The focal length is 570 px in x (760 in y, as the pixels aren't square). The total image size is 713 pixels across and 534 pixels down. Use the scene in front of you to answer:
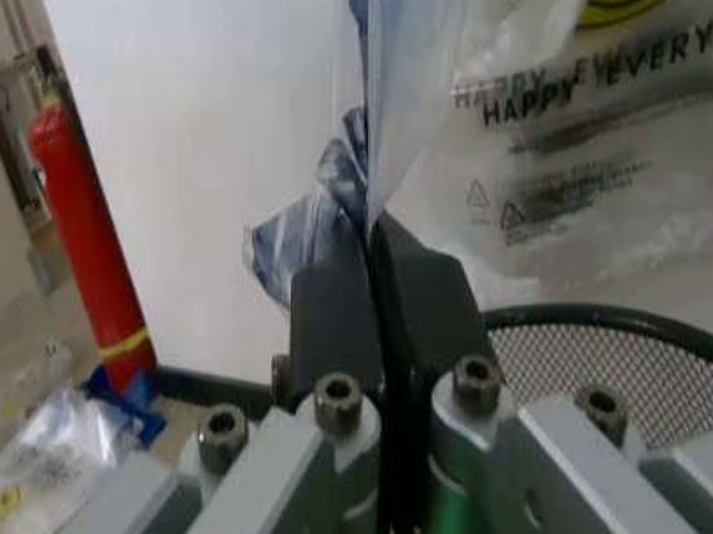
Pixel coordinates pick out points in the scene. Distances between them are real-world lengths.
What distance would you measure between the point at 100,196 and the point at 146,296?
165 millimetres

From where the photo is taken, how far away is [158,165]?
79.8 cm

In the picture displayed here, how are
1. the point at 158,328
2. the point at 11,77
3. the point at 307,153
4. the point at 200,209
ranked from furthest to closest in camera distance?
the point at 11,77
the point at 158,328
the point at 200,209
the point at 307,153

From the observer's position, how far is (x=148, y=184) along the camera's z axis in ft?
2.723

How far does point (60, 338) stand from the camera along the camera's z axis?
1.490 m

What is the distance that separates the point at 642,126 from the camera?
1.290ft

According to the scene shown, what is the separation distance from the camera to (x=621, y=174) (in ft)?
1.339

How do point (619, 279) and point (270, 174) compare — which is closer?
point (619, 279)

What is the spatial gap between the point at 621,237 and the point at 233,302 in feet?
1.700

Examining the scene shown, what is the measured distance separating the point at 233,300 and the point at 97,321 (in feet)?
1.261

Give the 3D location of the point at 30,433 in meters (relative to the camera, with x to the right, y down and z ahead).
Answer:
(-0.625, 0.240, 1.041)

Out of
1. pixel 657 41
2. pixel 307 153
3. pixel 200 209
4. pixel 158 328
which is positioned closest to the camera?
pixel 657 41

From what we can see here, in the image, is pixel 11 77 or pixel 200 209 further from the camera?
pixel 11 77

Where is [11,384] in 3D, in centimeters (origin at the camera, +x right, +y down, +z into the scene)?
(-81.2, 20.8, 127.0)

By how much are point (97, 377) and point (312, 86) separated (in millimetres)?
743

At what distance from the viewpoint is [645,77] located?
0.382 meters

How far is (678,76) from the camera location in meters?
0.376

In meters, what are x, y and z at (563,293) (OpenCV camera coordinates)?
(0.156, 0.014, 0.451)

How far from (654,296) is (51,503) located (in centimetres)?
85.5

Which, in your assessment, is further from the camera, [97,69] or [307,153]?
[97,69]

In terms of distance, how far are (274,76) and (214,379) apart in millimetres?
413

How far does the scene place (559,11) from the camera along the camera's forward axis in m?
0.370

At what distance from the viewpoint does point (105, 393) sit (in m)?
1.043
